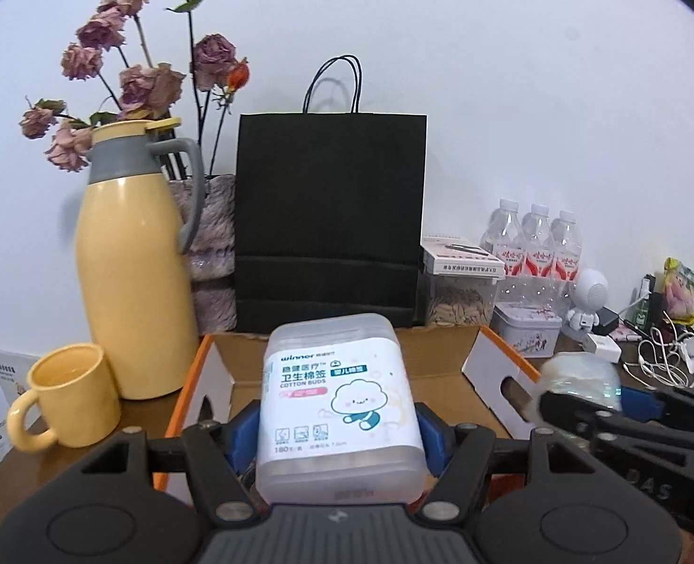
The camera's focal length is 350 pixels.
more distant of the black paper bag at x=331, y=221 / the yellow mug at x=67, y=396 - the black paper bag
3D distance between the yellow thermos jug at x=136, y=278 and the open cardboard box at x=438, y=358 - 36.1 cm
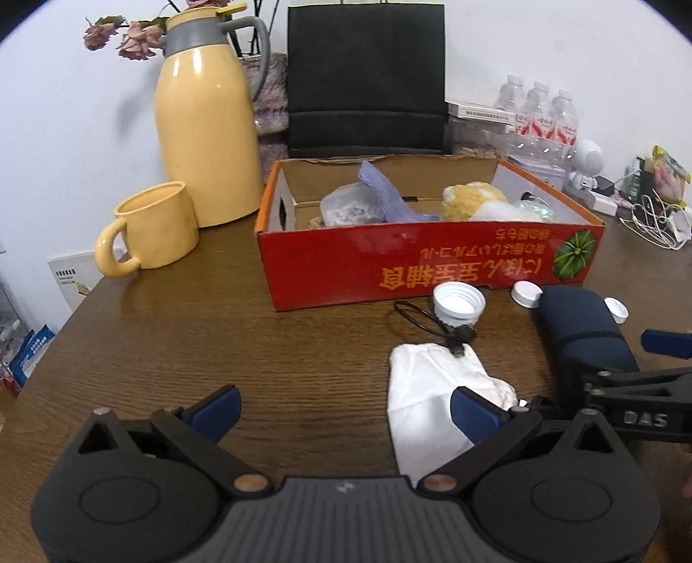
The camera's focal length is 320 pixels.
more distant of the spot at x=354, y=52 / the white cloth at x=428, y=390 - the spot at x=354, y=52
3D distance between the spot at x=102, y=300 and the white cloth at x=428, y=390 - 34.8 cm
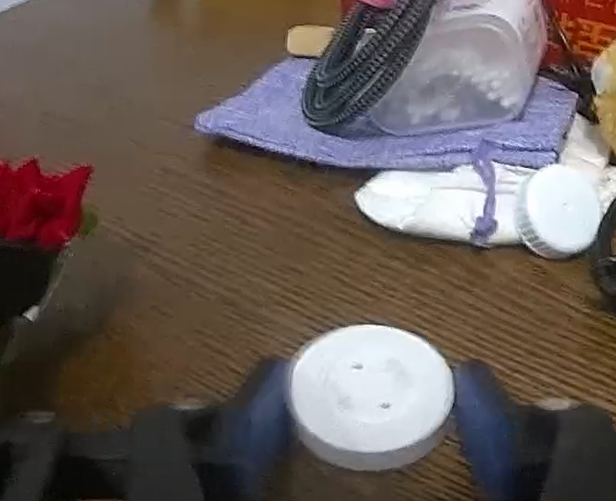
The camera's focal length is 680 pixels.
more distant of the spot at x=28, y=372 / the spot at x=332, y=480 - the spot at x=28, y=372
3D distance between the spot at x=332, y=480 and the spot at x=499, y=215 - 10.2 cm
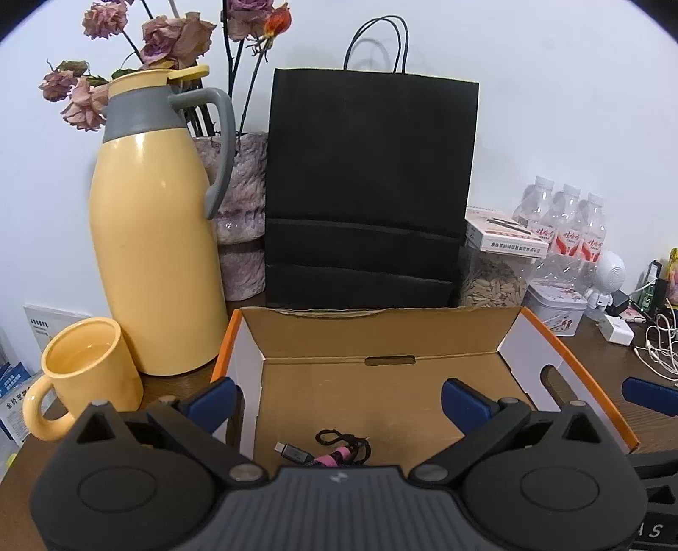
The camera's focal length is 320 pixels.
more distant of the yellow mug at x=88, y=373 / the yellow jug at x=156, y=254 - the yellow jug
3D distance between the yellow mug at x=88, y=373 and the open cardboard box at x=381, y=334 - 29.2 cm
